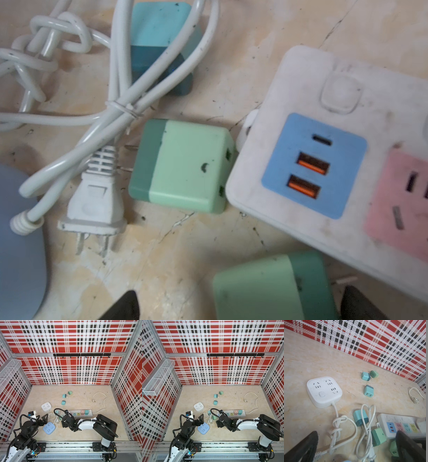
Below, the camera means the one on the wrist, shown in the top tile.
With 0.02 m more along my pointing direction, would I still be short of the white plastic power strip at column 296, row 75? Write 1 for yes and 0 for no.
1

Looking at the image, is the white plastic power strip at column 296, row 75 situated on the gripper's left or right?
Right

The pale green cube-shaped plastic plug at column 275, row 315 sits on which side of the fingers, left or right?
Right

